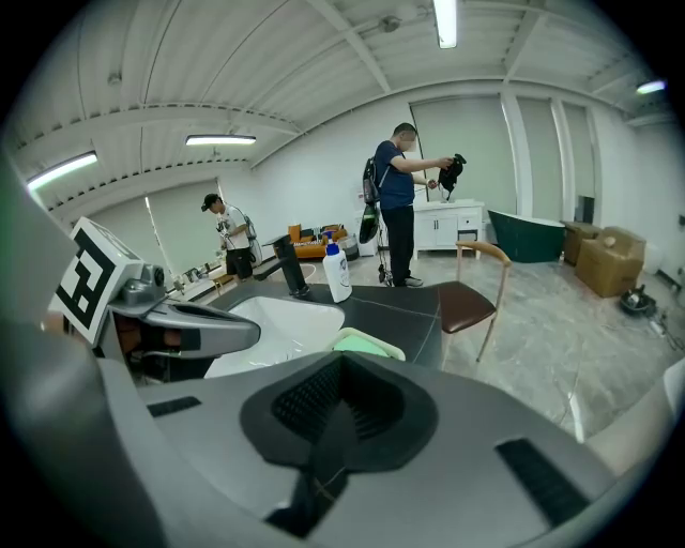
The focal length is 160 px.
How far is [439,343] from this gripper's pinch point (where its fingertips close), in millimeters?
191

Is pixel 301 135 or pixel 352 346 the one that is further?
pixel 301 135

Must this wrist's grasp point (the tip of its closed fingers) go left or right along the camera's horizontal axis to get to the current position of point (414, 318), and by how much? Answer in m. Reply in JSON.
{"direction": "right", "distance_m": 0.135}

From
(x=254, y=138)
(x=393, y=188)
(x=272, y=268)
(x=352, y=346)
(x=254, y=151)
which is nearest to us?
(x=352, y=346)

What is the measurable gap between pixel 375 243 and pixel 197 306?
8.610 feet

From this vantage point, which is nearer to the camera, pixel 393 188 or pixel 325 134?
pixel 393 188

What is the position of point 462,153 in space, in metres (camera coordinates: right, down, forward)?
(1.676, -1.662, 1.672)

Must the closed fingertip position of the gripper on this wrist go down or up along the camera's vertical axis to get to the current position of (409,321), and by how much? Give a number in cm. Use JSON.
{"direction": "down", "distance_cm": 3.7}

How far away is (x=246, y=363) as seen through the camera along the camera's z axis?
393mm

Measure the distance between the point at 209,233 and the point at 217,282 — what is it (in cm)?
132.2

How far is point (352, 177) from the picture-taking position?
8.042 feet

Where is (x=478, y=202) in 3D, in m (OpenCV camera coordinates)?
(1.592, -0.808, 1.499)

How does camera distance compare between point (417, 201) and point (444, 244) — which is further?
point (417, 201)

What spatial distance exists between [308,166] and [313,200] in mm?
660

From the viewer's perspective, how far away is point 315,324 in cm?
37.7

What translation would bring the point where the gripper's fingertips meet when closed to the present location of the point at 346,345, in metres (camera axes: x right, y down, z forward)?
(0.010, 0.059, 0.125)

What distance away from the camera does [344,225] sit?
2.895m

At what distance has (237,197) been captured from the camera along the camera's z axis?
3.067 m

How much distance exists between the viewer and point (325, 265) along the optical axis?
35.4 centimetres

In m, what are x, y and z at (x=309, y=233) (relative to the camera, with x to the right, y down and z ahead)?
(-0.698, -0.758, 3.199)

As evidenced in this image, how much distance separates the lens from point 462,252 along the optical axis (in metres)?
1.990

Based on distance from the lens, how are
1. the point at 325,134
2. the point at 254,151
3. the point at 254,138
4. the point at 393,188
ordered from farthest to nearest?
1. the point at 254,151
2. the point at 325,134
3. the point at 254,138
4. the point at 393,188

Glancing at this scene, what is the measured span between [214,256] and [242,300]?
11.014ft

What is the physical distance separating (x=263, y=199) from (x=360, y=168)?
2509 millimetres

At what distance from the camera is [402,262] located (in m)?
1.356

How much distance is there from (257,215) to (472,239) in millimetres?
4227

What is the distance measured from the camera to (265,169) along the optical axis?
314.0 centimetres
